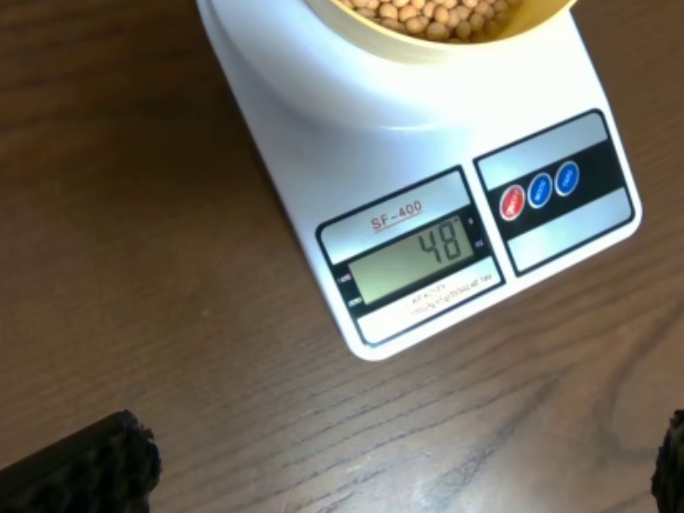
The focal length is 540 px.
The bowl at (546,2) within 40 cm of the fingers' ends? yes
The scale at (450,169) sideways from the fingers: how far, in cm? right by 1.6 cm
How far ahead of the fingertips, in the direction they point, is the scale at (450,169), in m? 0.151 m
